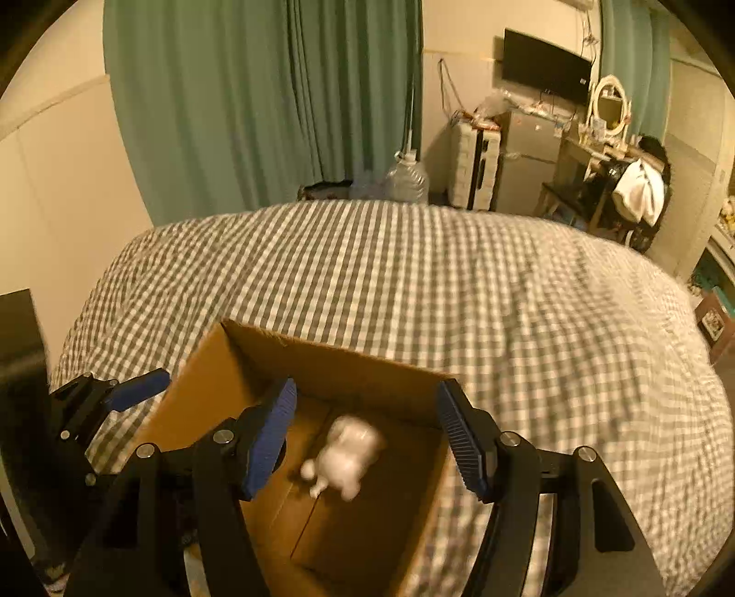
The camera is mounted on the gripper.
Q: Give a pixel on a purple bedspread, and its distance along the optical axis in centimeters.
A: I'd need a view that shows the purple bedspread, and this one doesn't.
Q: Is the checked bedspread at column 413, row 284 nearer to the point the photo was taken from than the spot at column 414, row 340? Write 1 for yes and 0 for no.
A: 0
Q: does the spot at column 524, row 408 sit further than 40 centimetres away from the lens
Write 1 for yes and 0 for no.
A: 0
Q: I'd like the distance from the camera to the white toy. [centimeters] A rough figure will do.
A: Estimated at 22 centimetres.
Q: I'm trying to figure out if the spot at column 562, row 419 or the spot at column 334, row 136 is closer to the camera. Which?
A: the spot at column 562, row 419
